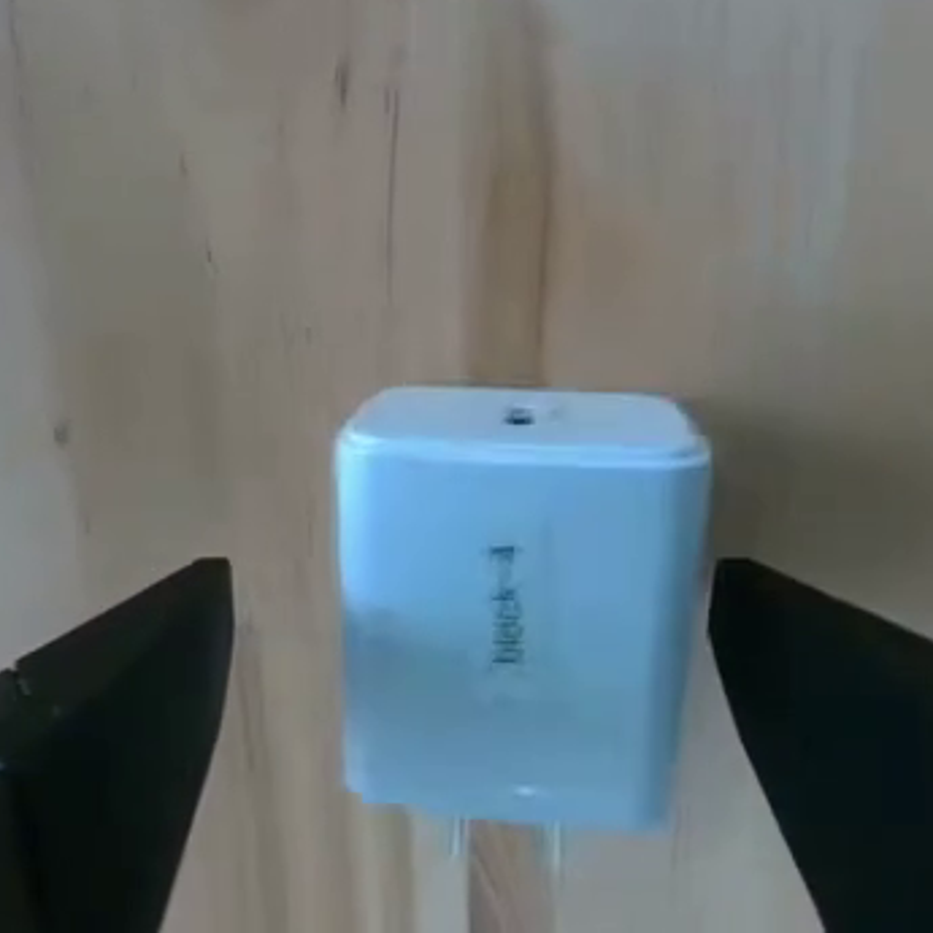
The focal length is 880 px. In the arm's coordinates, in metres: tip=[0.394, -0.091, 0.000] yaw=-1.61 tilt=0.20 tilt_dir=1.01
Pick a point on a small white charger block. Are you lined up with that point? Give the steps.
Small white charger block: at (523, 496)
Where the gripper would land: (493, 605)
Offset right in the image ≈ 0.004 m
Offset up in the image ≈ 0.020 m
Image right, in the arm's axes = (cos(yaw), sin(yaw)) = (cos(-1.61), sin(-1.61)) = (-0.039, -0.999)
Image up, in the arm's axes = (-sin(yaw), cos(yaw)) = (0.999, -0.039)
Move = offset right * image right + offset up * image up = 0.004 * (-0.039, -0.999) + 0.020 * (0.999, -0.039) = (0.020, -0.005) m
Goal = tip + move = (0.394, -0.091) + (0.020, -0.005) = (0.414, -0.096) m
Length of the move = sqrt(0.020^2 + (-0.005)^2) = 0.021 m
Lined up (within 0.02 m)? 0.021 >= 0.02, so no
